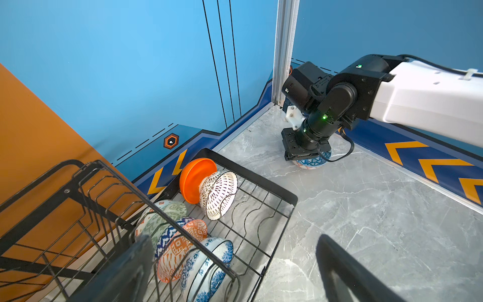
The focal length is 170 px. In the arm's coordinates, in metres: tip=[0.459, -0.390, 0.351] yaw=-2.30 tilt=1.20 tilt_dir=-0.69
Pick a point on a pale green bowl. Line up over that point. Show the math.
Pale green bowl: pixel (174, 208)
Going straight down, the gripper lands at: (249, 292)
Error right in the image ≈ -0.149 m
Error up in the image ≈ 0.129 m
Image right, in the arm's axes = (cos(yaw), sin(yaw)) = (cos(-2.30), sin(-2.30)) = (-0.666, -0.746)
Image up, in the arm's axes = (-sin(yaw), cos(yaw)) = (0.746, -0.666)
Move = error right × image right + error up × image up = -0.149 × (-0.666, -0.746) + 0.129 × (0.746, -0.666) = (0.195, 0.025) m
Goal = tip + move = (0.459, -0.390) + (0.195, 0.025) = (0.654, -0.365) m
Length of the move = √(0.195² + 0.025²) = 0.197 m
Lined up before the move (within 0.02 m)? 0.197 ≥ 0.02, so no
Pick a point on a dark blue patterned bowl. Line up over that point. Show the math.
Dark blue patterned bowl: pixel (168, 235)
Going straight down, the gripper lands at: (249, 292)
Error right in the image ≈ -0.138 m
Error up in the image ≈ 0.071 m
Image right, in the arm's axes = (cos(yaw), sin(yaw)) = (cos(-2.30), sin(-2.30)) = (-0.666, -0.746)
Image up, in the arm's axes = (-sin(yaw), cos(yaw)) = (0.746, -0.666)
Move = error right × image right + error up × image up = -0.138 × (-0.666, -0.746) + 0.071 × (0.746, -0.666) = (0.145, 0.056) m
Goal = tip + move = (0.459, -0.390) + (0.145, 0.056) = (0.604, -0.334) m
Length of the move = √(0.145² + 0.056²) = 0.155 m
Lined up before the move (within 0.02 m)? 0.155 ≥ 0.02, so no
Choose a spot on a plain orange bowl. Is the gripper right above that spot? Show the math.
Plain orange bowl: pixel (192, 180)
Going straight down, the gripper lands at: (249, 292)
Error right in the image ≈ -0.123 m
Error up in the image ≈ 0.196 m
Image right, in the arm's axes = (cos(yaw), sin(yaw)) = (cos(-2.30), sin(-2.30)) = (-0.666, -0.746)
Image up, in the arm's axes = (-sin(yaw), cos(yaw)) = (0.746, -0.666)
Move = error right × image right + error up × image up = -0.123 × (-0.666, -0.746) + 0.196 × (0.746, -0.666) = (0.228, -0.039) m
Goal = tip + move = (0.459, -0.390) + (0.228, -0.039) = (0.687, -0.429) m
Length of the move = √(0.228² + (-0.039)²) = 0.231 m
Lined up (within 0.02 m)? 0.231 ≥ 0.02, so no
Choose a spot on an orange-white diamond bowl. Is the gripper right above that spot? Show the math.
Orange-white diamond bowl: pixel (180, 245)
Going straight down, the gripper lands at: (249, 292)
Error right in the image ≈ -0.119 m
Error up in the image ≈ 0.058 m
Image right, in the arm's axes = (cos(yaw), sin(yaw)) = (cos(-2.30), sin(-2.30)) = (-0.666, -0.746)
Image up, in the arm's axes = (-sin(yaw), cos(yaw)) = (0.746, -0.666)
Move = error right × image right + error up × image up = -0.119 × (-0.666, -0.746) + 0.058 × (0.746, -0.666) = (0.123, 0.050) m
Goal = tip + move = (0.459, -0.390) + (0.123, 0.050) = (0.582, -0.340) m
Length of the move = √(0.123² + 0.050²) = 0.133 m
Lined up (within 0.02 m)? 0.133 ≥ 0.02, so no
